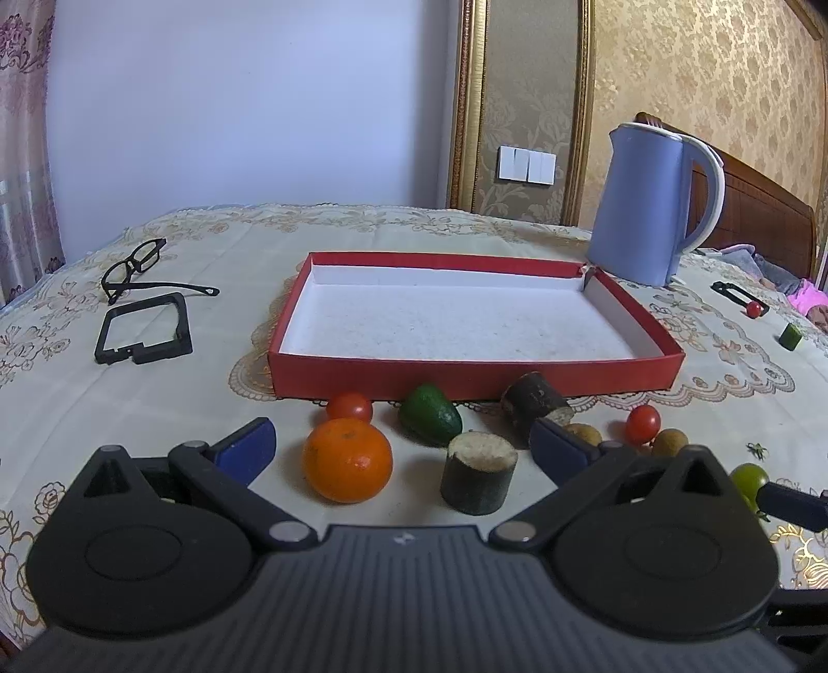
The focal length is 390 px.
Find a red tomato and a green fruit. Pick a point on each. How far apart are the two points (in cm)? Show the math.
Red tomato: at (349, 405), depth ≈ 20.7 cm
Green fruit: at (427, 412), depth ≈ 20.8 cm
Offset in the image plane ≈ 4.2 cm
Depth offset = 20.8 - 20.7 = 0.1 cm
Total distance = √(offset in the image plane² + depth offset²) = √(4.2² + 0.1²) = 4.2 cm
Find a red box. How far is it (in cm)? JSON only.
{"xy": [366, 307], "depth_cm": 34.9}
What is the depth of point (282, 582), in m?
0.05
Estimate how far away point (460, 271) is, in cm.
39.6
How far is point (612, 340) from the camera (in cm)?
32.7
